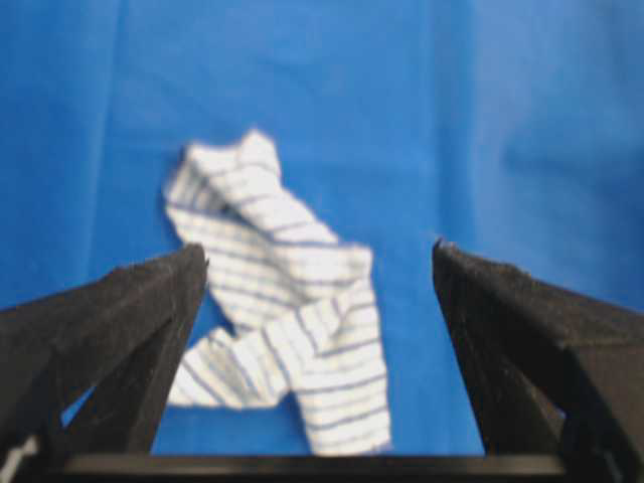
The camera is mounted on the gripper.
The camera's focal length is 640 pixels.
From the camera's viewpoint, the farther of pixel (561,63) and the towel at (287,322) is pixel (561,63).
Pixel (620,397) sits 0.087 metres from the camera.
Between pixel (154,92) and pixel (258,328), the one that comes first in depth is pixel (258,328).
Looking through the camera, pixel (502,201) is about 0.540 metres away.
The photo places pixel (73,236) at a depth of 0.526 metres.
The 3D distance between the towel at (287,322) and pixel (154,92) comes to 0.243 metres.
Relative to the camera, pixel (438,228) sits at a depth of 0.531 metres.
